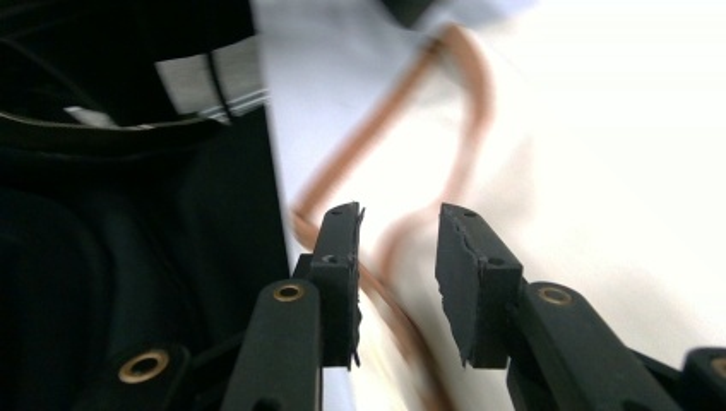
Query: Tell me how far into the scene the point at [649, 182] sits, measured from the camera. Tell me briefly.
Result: Depth: 145 mm.
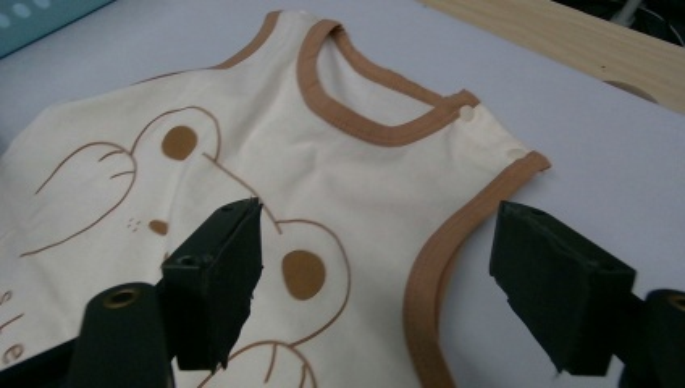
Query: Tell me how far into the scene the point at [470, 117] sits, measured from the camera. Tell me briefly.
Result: Depth: 204 mm.
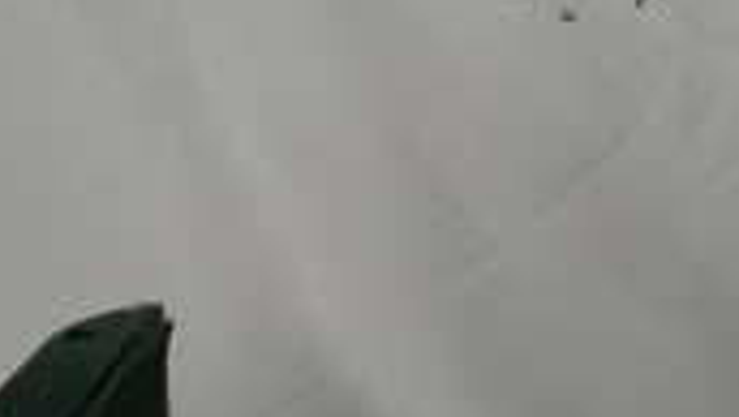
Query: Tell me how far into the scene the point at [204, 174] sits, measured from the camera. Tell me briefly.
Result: Depth: 168 mm.
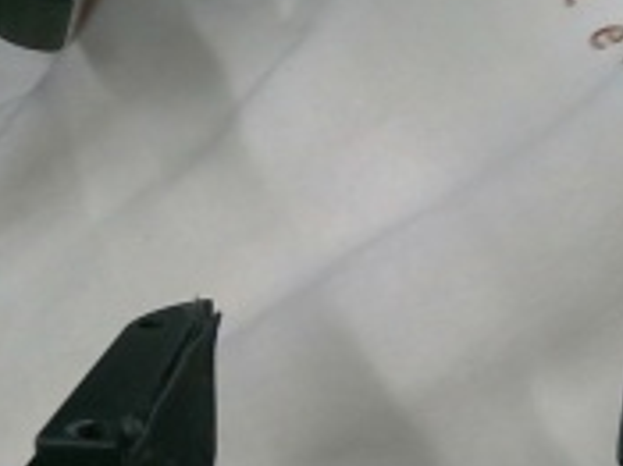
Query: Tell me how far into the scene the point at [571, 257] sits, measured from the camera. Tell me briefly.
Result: Depth: 144 mm.
